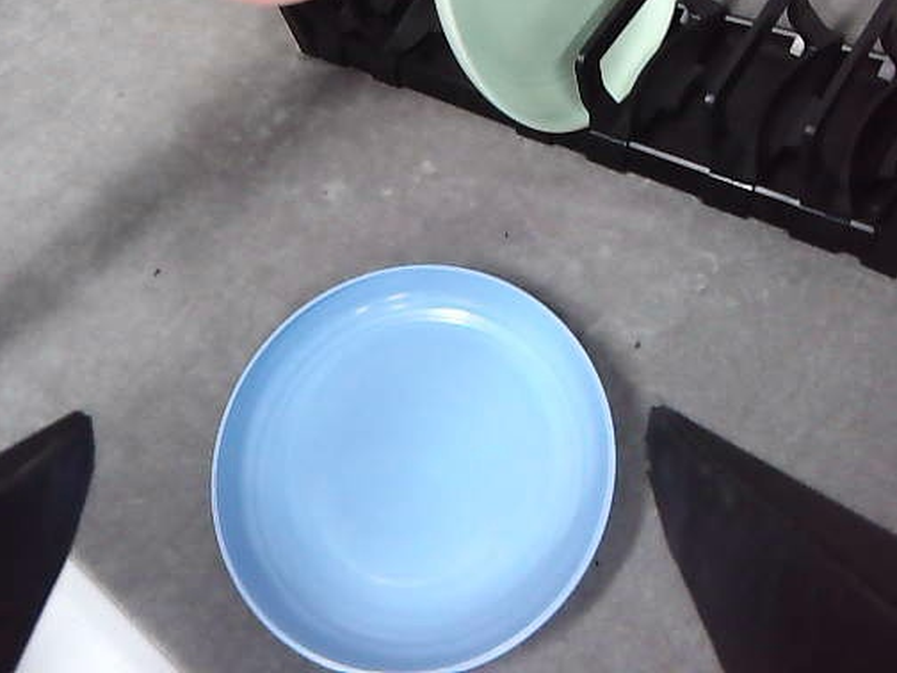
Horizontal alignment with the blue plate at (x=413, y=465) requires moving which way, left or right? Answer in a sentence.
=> Compared with the jaws, the blue plate at (x=413, y=465) is off to the right.
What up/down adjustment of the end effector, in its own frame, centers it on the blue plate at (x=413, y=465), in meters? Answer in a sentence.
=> In the tool frame, the up-or-down offset from the tool line to the blue plate at (x=413, y=465) is 0.17 m down.
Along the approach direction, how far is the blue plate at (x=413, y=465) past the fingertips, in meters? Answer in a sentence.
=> Along the tool axis, the blue plate at (x=413, y=465) sits beyond the tool tip by 0.23 m.
